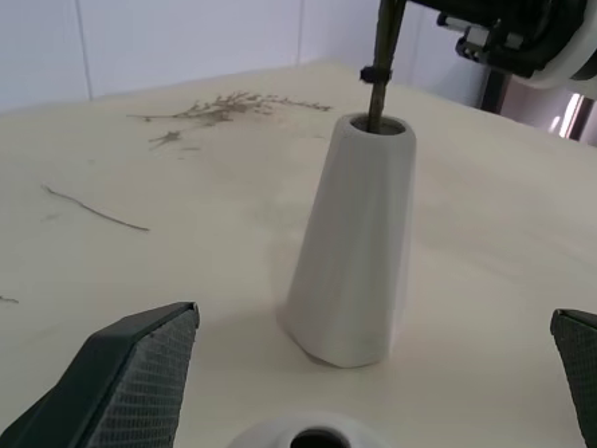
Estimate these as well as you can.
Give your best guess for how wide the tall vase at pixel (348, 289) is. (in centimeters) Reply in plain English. To grasp the tall vase at pixel (348, 289), the gripper must open about 5.5 centimeters.
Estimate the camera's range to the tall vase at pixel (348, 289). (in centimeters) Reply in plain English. The estimated depth of the tall vase at pixel (348, 289) from the camera is 28.7 centimeters.
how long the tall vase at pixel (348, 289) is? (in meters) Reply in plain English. At full length, the tall vase at pixel (348, 289) measures close to 0.139 meters.
